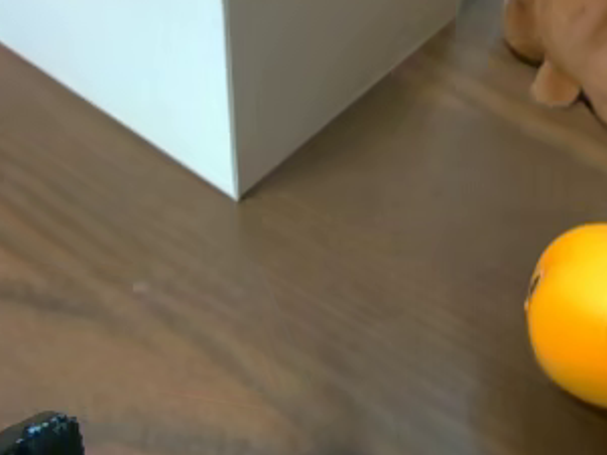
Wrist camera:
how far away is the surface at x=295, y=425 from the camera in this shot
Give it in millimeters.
213 mm
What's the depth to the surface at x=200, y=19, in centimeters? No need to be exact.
21 cm
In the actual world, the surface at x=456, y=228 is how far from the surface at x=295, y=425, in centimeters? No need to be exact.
11 cm
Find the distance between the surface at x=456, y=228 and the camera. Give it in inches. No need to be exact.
10 in
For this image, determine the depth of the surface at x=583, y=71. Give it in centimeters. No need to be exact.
29 cm
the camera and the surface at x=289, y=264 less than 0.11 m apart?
no
